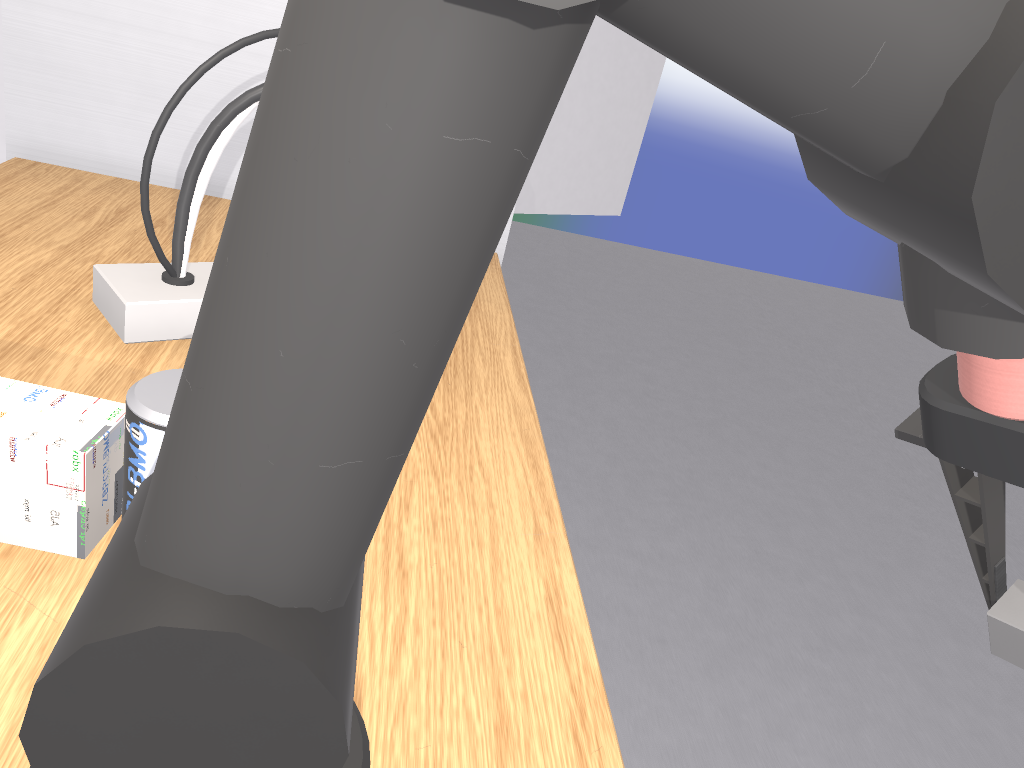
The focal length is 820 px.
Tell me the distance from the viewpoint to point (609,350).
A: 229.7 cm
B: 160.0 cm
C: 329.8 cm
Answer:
C
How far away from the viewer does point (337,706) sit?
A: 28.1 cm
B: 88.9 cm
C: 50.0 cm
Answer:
A
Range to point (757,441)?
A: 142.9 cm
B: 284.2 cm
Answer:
B
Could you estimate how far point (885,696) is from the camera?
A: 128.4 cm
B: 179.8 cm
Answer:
B
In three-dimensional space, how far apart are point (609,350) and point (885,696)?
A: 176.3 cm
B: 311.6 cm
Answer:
A
